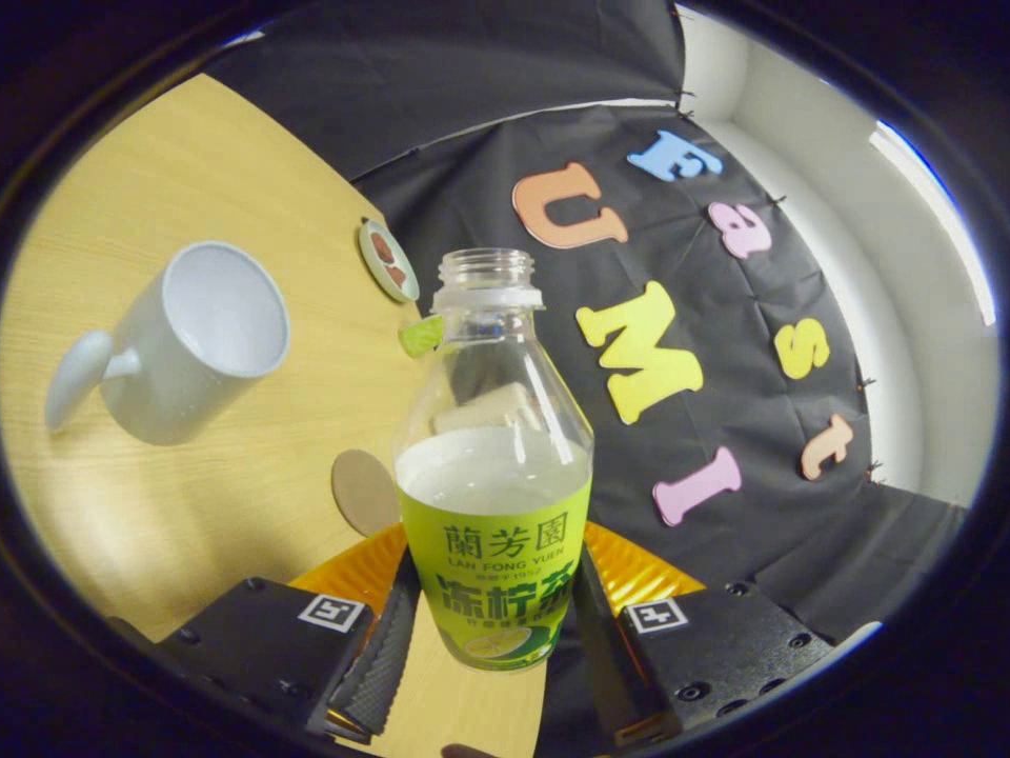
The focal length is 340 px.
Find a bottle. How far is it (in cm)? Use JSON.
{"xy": [495, 445], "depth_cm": 8.7}
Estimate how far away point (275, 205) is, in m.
0.336
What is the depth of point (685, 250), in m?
0.800
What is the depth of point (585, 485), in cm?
9.5
